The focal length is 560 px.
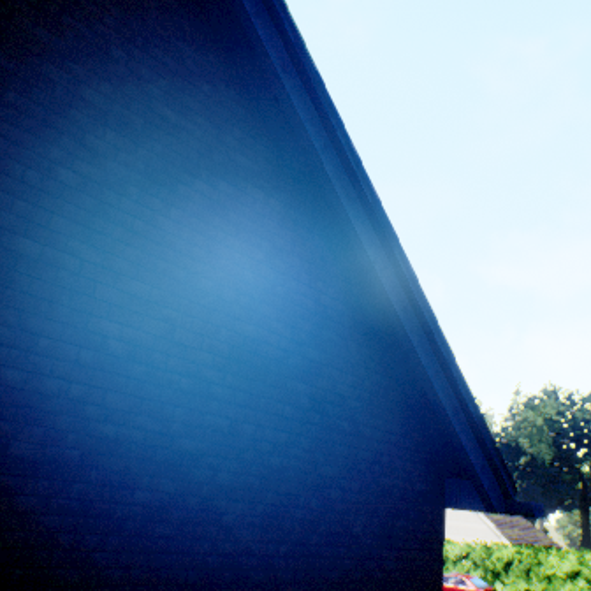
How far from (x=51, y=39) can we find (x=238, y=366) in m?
2.32

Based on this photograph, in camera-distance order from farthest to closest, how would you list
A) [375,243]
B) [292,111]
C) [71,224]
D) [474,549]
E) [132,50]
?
[474,549], [375,243], [292,111], [132,50], [71,224]

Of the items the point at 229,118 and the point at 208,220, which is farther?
the point at 229,118

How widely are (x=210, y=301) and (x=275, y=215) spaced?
0.97 m

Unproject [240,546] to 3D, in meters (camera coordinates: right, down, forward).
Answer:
(-0.34, 1.59, 3.70)

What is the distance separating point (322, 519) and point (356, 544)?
1.44 feet

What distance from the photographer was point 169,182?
3.74m

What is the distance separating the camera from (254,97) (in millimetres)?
4356

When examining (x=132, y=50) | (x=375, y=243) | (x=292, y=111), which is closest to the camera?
(x=132, y=50)

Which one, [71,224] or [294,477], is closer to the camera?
[71,224]

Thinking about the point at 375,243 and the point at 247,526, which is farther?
the point at 375,243

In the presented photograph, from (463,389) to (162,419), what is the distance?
2613 millimetres

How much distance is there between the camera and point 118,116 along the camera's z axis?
3.54 metres

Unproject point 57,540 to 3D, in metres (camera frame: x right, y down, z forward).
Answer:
(-1.18, 1.21, 2.94)

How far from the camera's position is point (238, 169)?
4.19 meters

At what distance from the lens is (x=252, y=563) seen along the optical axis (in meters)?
3.75

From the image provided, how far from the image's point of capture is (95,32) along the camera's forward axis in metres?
3.52

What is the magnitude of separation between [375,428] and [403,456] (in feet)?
1.53

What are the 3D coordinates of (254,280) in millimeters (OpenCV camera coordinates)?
(-293, -117, 4127)

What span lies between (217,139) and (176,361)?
64.3 inches

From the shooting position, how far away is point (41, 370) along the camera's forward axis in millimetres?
3004

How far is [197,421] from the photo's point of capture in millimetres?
3619

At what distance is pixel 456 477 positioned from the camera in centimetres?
539
